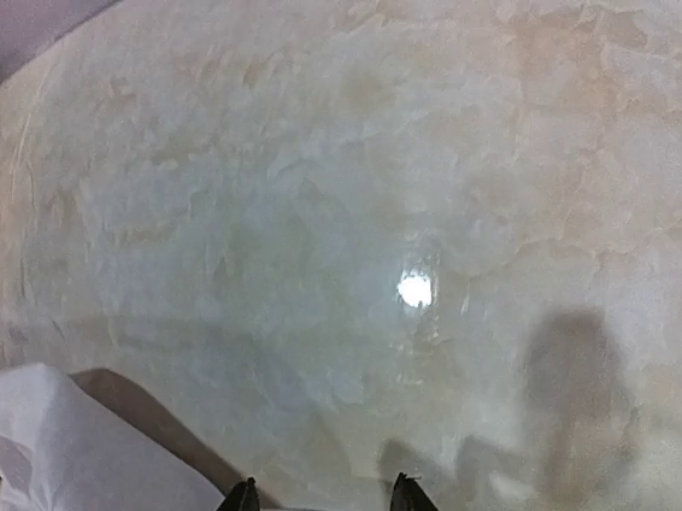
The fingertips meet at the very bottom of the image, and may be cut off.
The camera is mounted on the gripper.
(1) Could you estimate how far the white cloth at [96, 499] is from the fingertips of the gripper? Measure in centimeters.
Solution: Distance is 15.6cm.
